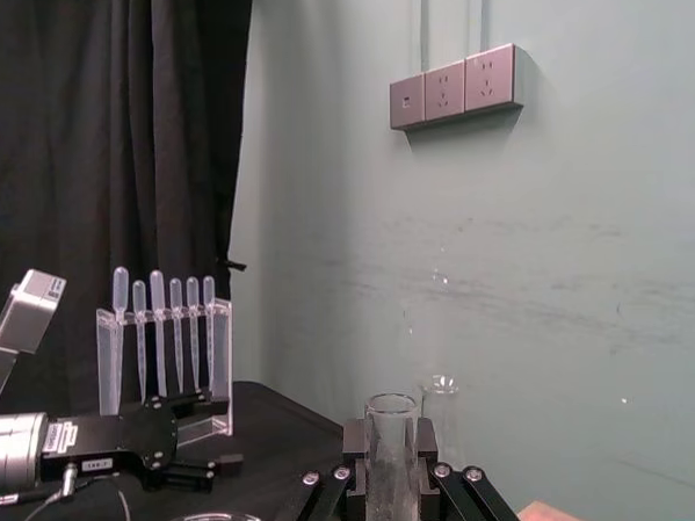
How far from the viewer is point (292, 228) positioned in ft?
3.979

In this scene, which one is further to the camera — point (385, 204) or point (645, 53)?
point (385, 204)

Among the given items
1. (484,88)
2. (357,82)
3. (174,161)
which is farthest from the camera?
(357,82)

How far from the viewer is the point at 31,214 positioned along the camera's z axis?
1036mm

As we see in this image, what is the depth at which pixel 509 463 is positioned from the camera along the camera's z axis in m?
0.744

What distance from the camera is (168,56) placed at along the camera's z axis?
0.899m

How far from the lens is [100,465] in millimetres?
356

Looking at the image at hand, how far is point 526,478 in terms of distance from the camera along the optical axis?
2.364 feet

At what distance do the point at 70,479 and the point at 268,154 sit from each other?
1.059 meters

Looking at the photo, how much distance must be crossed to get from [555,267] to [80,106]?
1.052m

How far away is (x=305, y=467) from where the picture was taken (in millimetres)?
550

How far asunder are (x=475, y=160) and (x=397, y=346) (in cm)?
39.9

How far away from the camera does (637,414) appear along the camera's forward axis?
23.26 inches

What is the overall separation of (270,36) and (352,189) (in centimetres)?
54.8

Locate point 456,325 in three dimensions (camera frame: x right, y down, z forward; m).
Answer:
(0.198, 0.118, 0.818)

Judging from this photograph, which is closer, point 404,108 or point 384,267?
point 404,108

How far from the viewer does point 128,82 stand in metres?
0.983

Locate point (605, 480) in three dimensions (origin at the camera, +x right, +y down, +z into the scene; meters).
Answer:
(0.367, 0.314, 0.625)

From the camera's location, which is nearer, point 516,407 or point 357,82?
point 516,407

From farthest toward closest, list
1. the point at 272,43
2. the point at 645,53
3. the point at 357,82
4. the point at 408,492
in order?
the point at 272,43
the point at 357,82
the point at 645,53
the point at 408,492

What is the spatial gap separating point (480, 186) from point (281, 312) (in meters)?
0.702

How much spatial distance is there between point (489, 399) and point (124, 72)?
0.986 meters

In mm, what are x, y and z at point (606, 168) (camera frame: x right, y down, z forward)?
(355, -126, 616)
